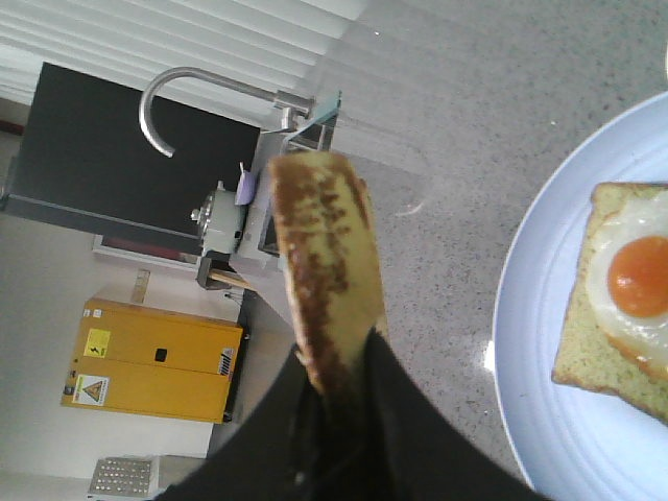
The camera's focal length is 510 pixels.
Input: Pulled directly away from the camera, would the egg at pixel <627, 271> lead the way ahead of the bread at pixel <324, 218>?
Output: yes
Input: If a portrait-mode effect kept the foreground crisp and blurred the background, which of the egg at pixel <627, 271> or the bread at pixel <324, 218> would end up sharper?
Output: the bread
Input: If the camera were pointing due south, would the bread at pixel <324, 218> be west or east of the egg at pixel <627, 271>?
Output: east
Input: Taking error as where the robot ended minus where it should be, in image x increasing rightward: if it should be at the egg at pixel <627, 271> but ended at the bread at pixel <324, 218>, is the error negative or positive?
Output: negative
